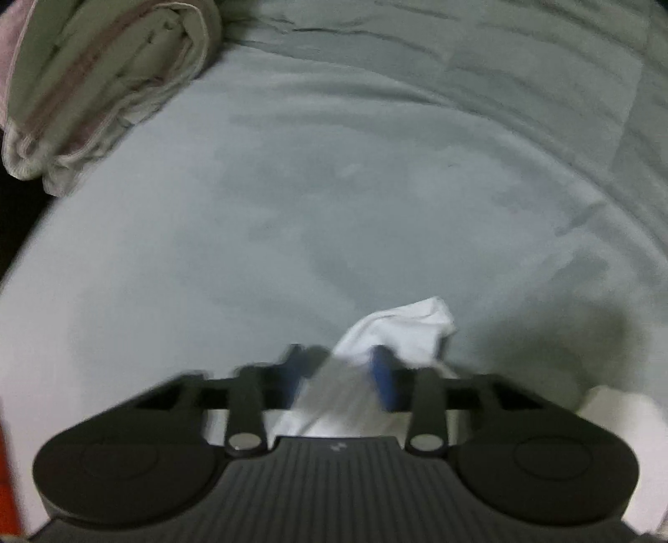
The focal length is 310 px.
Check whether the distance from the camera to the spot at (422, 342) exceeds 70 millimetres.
yes
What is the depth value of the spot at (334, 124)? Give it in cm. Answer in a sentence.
In this image, the depth of the spot at (334, 124) is roughly 23.4 centimetres.
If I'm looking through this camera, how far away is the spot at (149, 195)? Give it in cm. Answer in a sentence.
Looking through the camera, the spot at (149, 195) is about 28.4 centimetres away.
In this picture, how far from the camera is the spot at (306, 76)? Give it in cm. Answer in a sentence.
The range from the camera to the spot at (306, 76) is 28.1 centimetres.
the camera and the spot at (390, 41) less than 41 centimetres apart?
yes
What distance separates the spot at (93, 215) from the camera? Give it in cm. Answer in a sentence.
Measured from the camera, the spot at (93, 215) is 32.9 centimetres away.
